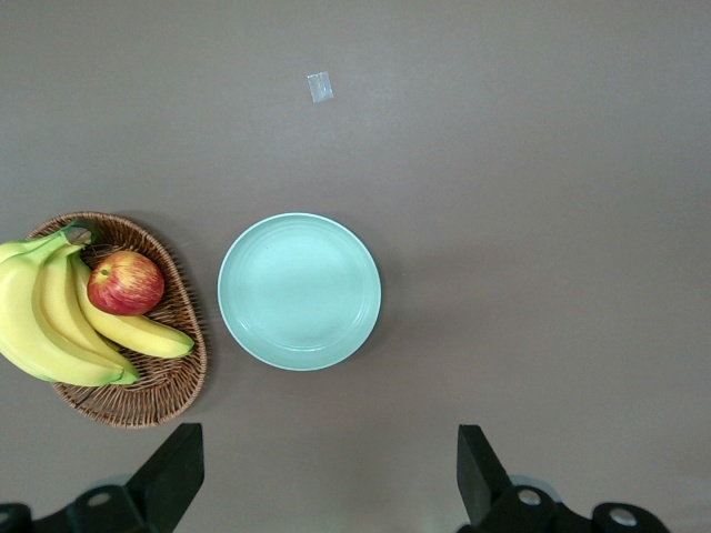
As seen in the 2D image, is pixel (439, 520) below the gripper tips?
Yes.
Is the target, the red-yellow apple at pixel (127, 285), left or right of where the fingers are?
That's left.
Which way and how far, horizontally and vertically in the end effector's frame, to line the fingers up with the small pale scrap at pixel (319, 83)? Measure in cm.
To center the small pale scrap at pixel (319, 83) on the tool axis, the gripper moves 3.6 cm to the left and 24.9 cm up.
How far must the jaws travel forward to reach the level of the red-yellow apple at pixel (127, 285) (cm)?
The red-yellow apple at pixel (127, 285): 30.3 cm.
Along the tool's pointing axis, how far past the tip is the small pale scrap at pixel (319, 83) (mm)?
The small pale scrap at pixel (319, 83) is 354 mm ahead.
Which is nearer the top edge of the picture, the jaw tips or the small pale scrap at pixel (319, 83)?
The small pale scrap at pixel (319, 83) is nearer the top of the picture than the jaw tips.
